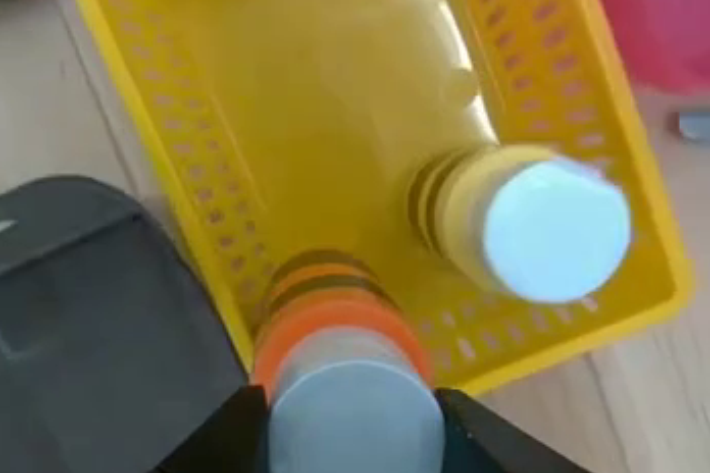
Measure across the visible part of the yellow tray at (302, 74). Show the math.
Actual span ≈ 11.3 cm
Edges: (170, 196), (613, 42)
Span in the image = √((613 − 170)² + (196 − 42)²) = 469 px
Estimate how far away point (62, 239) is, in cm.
23.3
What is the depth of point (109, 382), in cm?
24.1
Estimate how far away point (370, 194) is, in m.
0.22
